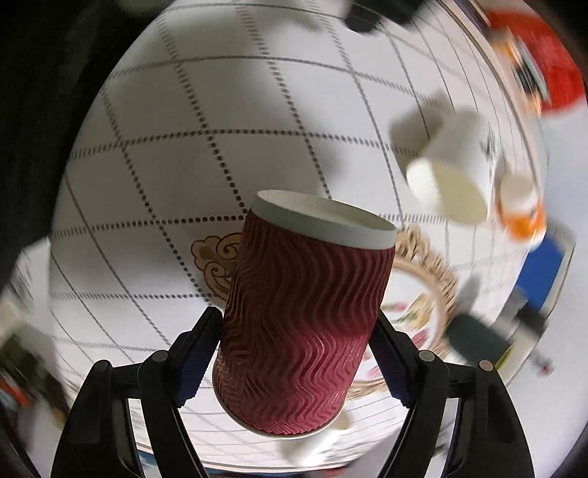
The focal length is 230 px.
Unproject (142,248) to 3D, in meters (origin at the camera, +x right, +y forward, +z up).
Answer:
(-0.101, 0.129, 0.001)

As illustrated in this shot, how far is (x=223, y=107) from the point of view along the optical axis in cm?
11.3

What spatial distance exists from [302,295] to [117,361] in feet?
0.71

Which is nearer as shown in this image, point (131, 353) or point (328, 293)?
point (328, 293)

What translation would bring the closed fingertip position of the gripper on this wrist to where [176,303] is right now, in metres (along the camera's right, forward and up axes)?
(-0.086, 0.019, -0.003)

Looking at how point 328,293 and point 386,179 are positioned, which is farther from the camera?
point 386,179

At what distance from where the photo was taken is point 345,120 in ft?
0.43

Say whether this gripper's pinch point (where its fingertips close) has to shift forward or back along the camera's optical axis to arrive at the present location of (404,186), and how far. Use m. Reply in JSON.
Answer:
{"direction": "forward", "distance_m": 0.029}

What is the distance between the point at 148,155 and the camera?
111 mm

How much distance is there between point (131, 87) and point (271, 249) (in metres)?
0.14

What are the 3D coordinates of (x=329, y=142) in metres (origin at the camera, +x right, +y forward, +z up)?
(0.025, 0.136, 0.071)

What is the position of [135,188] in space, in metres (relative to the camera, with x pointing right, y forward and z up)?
(-0.099, 0.116, 0.039)

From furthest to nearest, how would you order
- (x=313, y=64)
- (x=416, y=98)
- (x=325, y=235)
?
(x=416, y=98) → (x=313, y=64) → (x=325, y=235)

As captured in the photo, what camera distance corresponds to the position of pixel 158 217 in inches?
4.96

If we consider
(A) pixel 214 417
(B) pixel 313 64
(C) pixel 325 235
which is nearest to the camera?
(C) pixel 325 235

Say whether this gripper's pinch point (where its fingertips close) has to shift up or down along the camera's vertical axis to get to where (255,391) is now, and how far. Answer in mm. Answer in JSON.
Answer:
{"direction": "down", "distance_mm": 20}

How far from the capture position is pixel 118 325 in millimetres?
142

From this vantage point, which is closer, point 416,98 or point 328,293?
point 328,293

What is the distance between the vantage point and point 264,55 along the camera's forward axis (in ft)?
0.34

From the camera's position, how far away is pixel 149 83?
9.3 cm

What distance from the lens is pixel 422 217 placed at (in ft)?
0.57

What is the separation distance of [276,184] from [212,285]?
0.08 m

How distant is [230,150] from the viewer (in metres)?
0.12

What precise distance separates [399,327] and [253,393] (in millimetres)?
192

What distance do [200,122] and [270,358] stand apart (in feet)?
0.43

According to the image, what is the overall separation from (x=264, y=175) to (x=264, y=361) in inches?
4.14

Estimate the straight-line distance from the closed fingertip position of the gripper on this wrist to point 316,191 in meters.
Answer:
0.08
